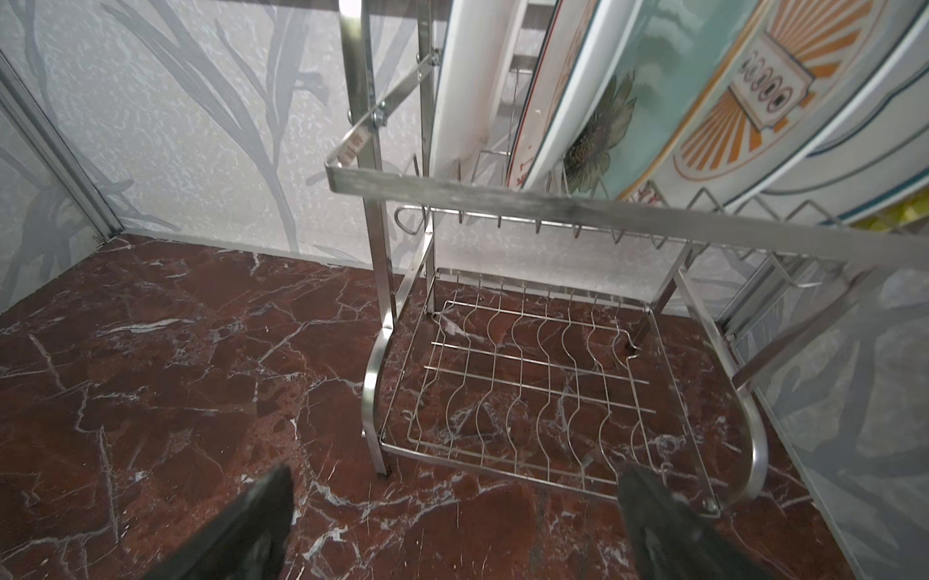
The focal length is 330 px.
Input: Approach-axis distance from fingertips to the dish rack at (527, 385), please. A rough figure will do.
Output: 29 centimeters
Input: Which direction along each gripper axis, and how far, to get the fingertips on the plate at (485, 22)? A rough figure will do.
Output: right: 1 centimeter / up: 12 centimeters / forward: 11 centimeters
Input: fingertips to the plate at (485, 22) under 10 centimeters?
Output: no
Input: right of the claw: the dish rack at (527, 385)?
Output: yes
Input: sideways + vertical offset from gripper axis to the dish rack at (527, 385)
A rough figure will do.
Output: right: 10 centimeters / down: 22 centimeters
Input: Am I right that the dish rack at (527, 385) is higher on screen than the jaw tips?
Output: yes
